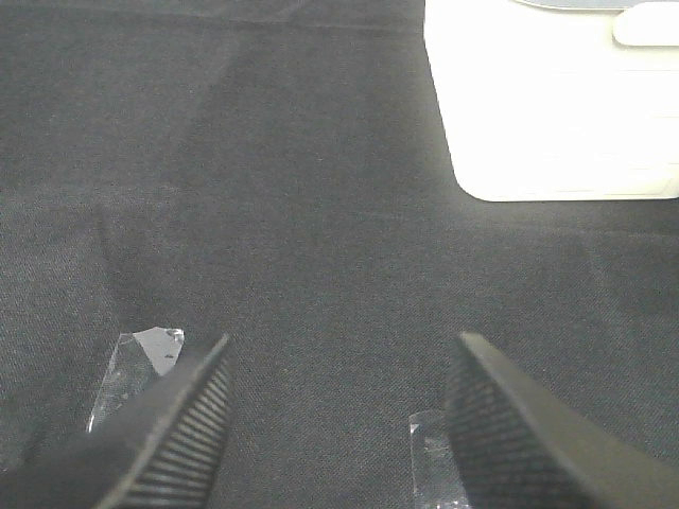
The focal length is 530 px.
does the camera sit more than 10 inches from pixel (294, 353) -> Yes
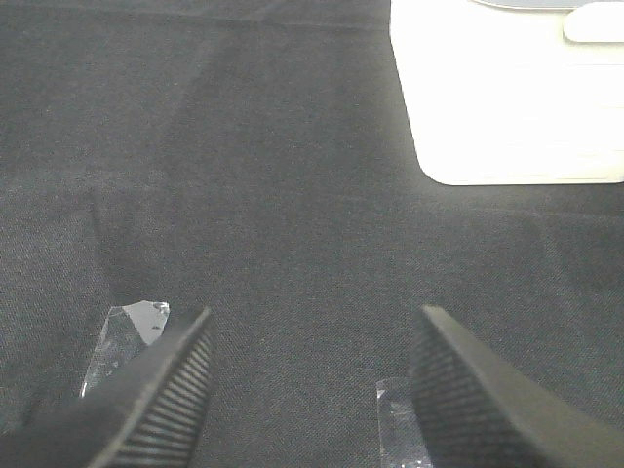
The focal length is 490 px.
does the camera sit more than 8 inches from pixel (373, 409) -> Yes
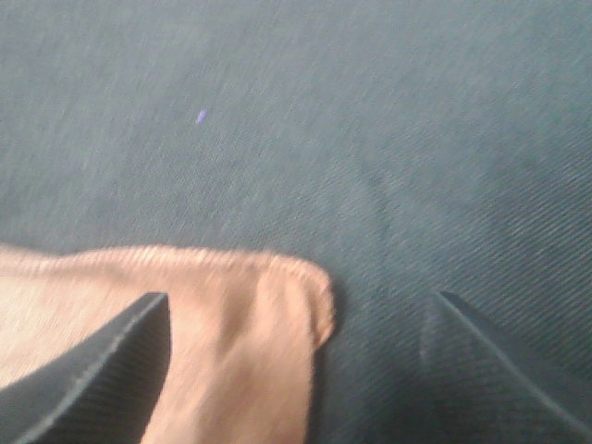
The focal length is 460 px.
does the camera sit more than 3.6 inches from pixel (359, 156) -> Yes
